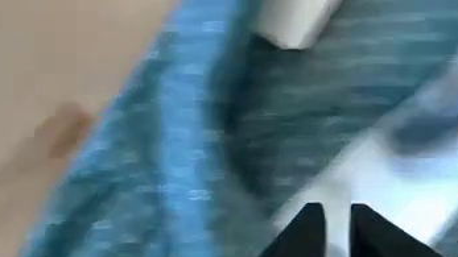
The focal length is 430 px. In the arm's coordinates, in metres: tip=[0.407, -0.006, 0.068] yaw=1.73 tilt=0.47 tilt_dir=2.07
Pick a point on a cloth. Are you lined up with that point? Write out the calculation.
Cloth: pixel (236, 114)
Spot straight below the gripper: (251, 170)
Error right in the picture ~ -0.005 m
Error up in the picture ~ 0.022 m
Picture right, in the arm's axes = (cos(yaw), sin(yaw)) = (cos(1.73), sin(1.73)) = (-0.159, 0.987)
Picture up, in the arm's axes = (-sin(yaw), cos(yaw)) = (-0.987, -0.159)
Move = error right * picture right + error up * picture up = -0.005 * (-0.159, 0.987) + 0.022 * (-0.987, -0.159) = (-0.021, -0.008) m
Target = tip + move = (0.407, -0.006) + (-0.021, -0.008) = (0.386, -0.014) m
Distance to move = sqrt((-0.021)**2 + (-0.008)**2) = 0.022 m
Lined up (within 0.02 m)? 0.022 >= 0.02, so no
